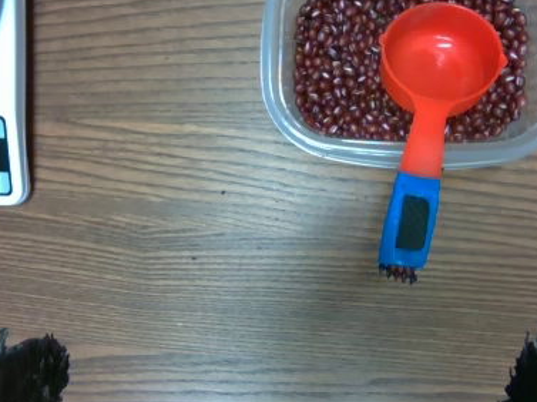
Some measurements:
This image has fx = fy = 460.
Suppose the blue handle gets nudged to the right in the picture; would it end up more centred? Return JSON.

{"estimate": "no"}

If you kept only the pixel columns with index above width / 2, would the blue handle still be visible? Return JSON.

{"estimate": "yes"}

